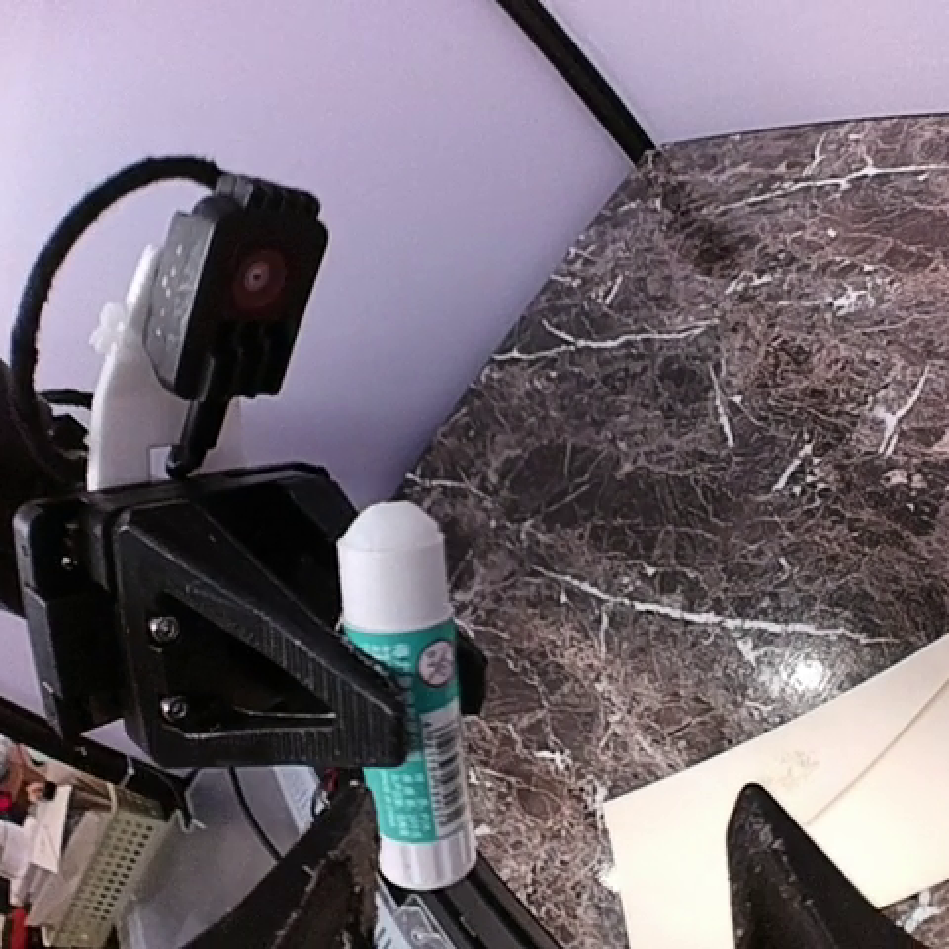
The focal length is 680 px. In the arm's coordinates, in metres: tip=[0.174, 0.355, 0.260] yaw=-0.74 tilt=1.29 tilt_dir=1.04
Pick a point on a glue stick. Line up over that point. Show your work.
Glue stick: at (396, 602)
Spot straight below the gripper: (889, 902)
Error right in the image ≈ -0.024 m
Error up in the image ≈ 0.041 m
Image right, in the arm's axes = (cos(yaw), sin(yaw)) = (cos(-0.74), sin(-0.74)) = (0.738, -0.674)
Image up, in the arm's axes = (-sin(yaw), cos(yaw)) = (0.674, 0.738)
Move = error right × image right + error up × image up = -0.024 × (0.738, -0.674) + 0.041 × (0.674, 0.738) = (0.010, 0.046) m
New position = tip + move = (0.174, 0.355) + (0.010, 0.046) = (0.184, 0.401) m
Length of the move = √(0.010² + 0.046²) = 0.047 m
Lined up before moving (within 0.02 m)? 0.047 ≥ 0.02, so no
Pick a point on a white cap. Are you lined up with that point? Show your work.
White cap: at (392, 548)
Spot straight below the gripper: (889, 902)
Error right in the image ≈ -0.019 m
Error up in the image ≈ 0.048 m
Image right, in the arm's axes = (cos(yaw), sin(yaw)) = (cos(-0.74), sin(-0.74)) = (0.738, -0.674)
Image up, in the arm's axes = (-sin(yaw), cos(yaw)) = (0.674, 0.738)
Move = error right × image right + error up × image up = -0.019 × (0.738, -0.674) + 0.048 × (0.674, 0.738) = (0.018, 0.048) m
New position = tip + move = (0.174, 0.355) + (0.018, 0.048) = (0.192, 0.403) m
Length of the move = √(0.018² + 0.048²) = 0.051 m
Lined up (within 0.02 m)? 0.051 ≥ 0.02, so no
